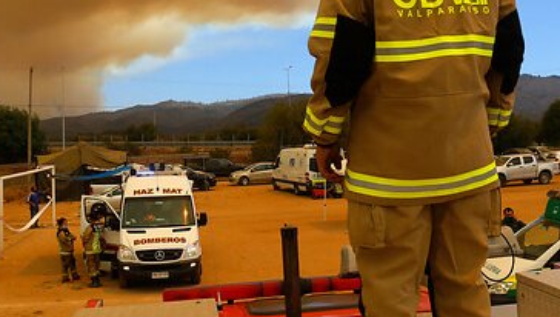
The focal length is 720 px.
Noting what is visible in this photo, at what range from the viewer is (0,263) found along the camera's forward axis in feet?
70.4

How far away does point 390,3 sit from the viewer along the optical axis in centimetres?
230

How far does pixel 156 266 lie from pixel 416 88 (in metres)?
14.3

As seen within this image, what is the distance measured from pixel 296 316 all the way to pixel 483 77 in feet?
7.45

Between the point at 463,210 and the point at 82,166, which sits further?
the point at 82,166

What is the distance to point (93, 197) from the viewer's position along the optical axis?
2065cm

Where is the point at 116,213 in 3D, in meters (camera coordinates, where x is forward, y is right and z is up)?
(17.70, -4.02, -1.31)

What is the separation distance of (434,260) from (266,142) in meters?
72.9

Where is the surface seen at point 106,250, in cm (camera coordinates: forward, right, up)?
(1758, -420, -219)

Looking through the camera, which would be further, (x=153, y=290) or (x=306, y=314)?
(x=153, y=290)

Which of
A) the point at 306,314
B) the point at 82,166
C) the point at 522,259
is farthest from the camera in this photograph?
the point at 82,166

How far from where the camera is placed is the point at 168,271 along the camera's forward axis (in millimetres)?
16065

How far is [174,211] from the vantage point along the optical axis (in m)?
17.1

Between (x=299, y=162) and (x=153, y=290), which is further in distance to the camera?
(x=299, y=162)

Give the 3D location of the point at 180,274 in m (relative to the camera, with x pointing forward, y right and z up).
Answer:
(16.37, -2.23, -2.57)

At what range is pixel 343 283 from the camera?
5494 millimetres

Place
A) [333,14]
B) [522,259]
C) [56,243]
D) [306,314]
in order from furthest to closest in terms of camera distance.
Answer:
[56,243] → [522,259] → [306,314] → [333,14]

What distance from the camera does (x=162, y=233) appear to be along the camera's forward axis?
16.3 m

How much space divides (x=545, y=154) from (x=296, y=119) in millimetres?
33411

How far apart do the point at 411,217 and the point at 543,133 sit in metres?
80.9

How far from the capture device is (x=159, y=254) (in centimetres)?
1603

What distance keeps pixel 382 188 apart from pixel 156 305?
6.19 feet

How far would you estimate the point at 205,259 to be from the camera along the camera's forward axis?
20.7m
